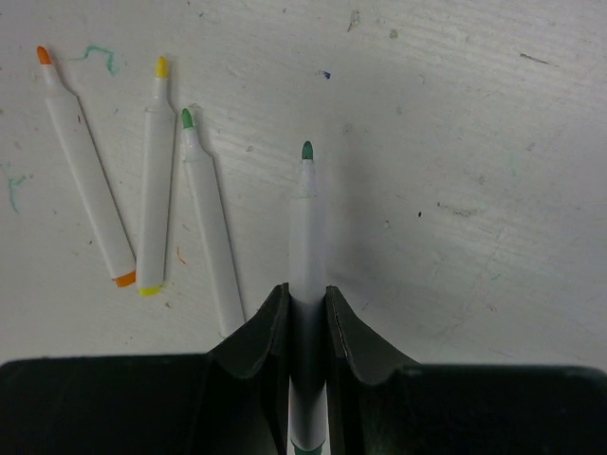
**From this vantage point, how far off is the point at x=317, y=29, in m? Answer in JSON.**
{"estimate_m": 0.136}

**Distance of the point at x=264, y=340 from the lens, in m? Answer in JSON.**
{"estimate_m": 0.090}

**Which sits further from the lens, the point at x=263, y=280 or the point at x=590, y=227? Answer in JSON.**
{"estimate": "point at x=263, y=280"}

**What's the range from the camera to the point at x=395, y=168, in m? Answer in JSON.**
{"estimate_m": 0.148}

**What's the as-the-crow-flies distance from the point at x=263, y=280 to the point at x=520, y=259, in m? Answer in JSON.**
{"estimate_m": 0.113}

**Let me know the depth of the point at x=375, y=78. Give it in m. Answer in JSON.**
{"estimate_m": 0.138}

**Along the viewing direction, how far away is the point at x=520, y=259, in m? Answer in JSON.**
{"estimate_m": 0.151}

